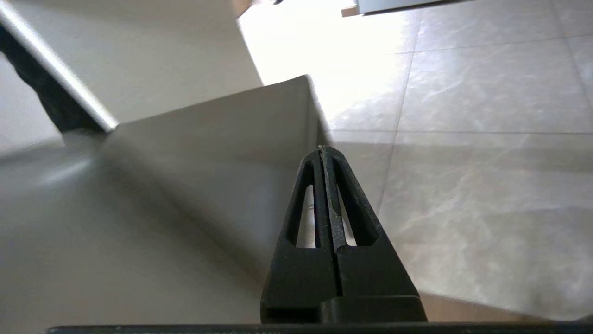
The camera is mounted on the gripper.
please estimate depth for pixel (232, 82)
1.041 metres from the camera.
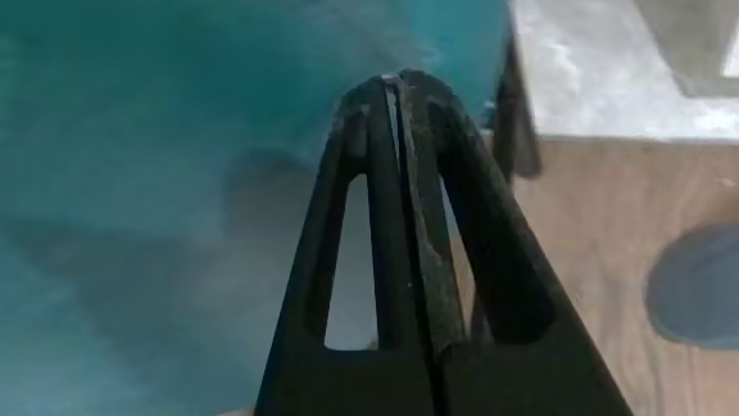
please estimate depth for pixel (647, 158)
0.859 metres from the camera.
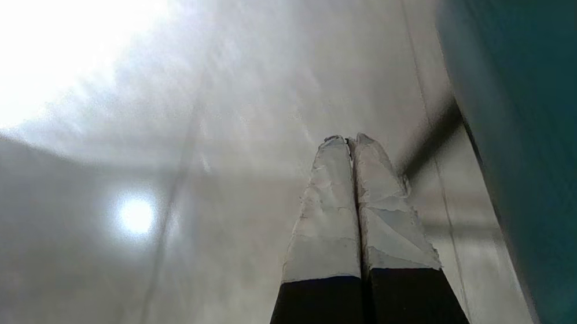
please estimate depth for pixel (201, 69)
1.063 metres from the camera.
